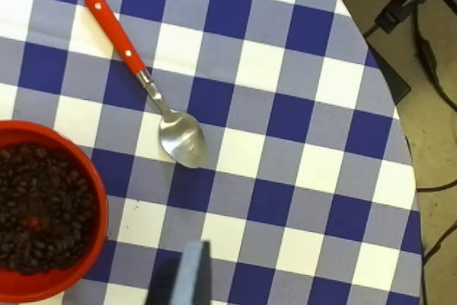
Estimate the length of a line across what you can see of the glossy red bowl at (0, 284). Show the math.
Actual span ≈ 16.0 cm
Edges: (12, 120), (12, 302)
Apparent span = 302 − 120 = 182 px
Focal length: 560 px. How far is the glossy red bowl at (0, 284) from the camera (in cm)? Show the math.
Distance from the camera = focal length × actual span ÷ apparent span = 560 × 16.0 ÷ 182 = 49.2 cm
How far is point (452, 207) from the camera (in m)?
1.402
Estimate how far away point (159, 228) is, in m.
0.555
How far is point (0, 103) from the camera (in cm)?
53.1
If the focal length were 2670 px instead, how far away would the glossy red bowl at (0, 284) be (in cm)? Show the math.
Distance from the camera = focal length × actual span ÷ apparent span = 2670 × 16.0 ÷ 182 = 234.7 cm
